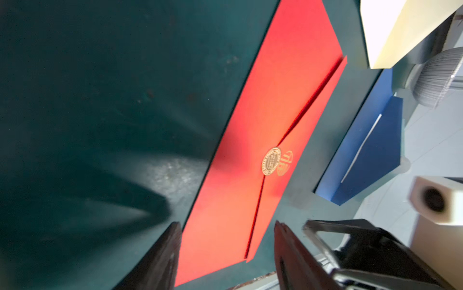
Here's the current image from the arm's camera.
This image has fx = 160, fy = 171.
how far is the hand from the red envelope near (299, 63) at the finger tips 120 millimetres.
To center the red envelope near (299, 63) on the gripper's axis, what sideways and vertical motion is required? Right: 53 millimetres, up: 81 millimetres.
